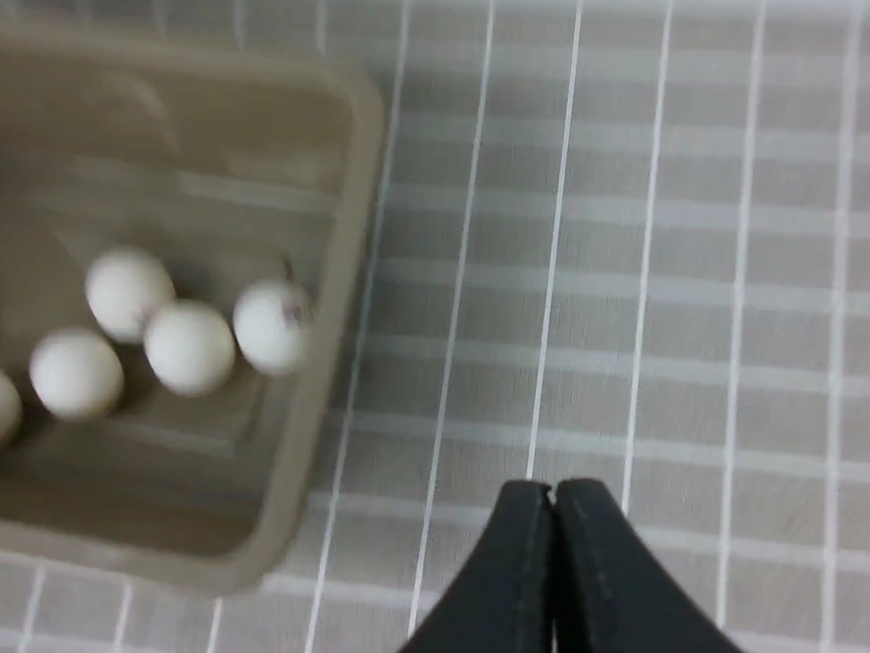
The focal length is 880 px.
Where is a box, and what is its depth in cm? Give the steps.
Position in the image: (348, 245)
Opposite edges: (57, 561), (137, 34)
Span in pixels = √((137 − 57)² + (561 − 34)²) = 533 px
Real span ≈ 22.8 cm
Distance from the camera = focal length × real span / span in pixels = 880 × 22.8 / 533 = 37.6 cm
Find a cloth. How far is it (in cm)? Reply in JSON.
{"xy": [755, 292], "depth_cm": 46.1}
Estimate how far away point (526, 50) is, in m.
0.506
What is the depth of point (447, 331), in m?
0.472
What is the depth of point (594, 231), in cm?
47.7
